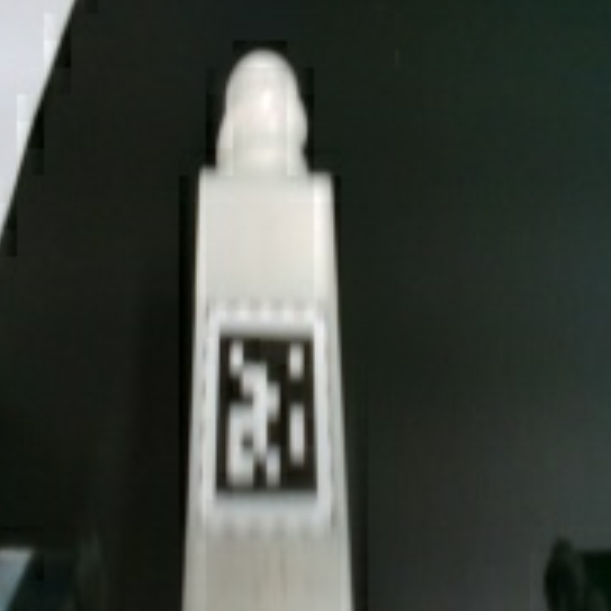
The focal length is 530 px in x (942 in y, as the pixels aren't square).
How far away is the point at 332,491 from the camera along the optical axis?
0.325 ft

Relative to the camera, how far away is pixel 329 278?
0.366ft

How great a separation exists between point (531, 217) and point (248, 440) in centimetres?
10.5

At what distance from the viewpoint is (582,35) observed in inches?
7.35

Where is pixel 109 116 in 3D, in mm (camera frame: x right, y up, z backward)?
(-57, 31, -155)

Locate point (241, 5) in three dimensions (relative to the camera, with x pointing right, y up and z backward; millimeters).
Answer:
(-21, 55, -172)

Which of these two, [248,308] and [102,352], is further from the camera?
[102,352]

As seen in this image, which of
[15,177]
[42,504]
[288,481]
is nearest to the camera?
[288,481]

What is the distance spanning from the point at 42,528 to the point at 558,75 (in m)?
0.172

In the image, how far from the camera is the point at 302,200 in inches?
4.56

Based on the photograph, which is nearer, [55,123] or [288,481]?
[288,481]

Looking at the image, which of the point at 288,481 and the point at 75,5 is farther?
the point at 75,5

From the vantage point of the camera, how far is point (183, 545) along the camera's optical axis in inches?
4.91

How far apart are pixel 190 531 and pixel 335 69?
104 millimetres

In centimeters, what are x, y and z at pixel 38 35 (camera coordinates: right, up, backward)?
(-8.0, 4.6, -15.9)

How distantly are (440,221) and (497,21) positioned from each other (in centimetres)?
5.4

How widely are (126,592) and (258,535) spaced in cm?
4.3

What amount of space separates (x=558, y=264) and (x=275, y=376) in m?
0.098

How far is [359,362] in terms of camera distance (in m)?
0.143

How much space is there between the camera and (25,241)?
14.0 cm

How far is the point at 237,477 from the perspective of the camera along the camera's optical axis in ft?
0.321

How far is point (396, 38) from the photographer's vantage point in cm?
17.6

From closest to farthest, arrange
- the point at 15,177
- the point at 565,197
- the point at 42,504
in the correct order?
the point at 42,504 → the point at 15,177 → the point at 565,197
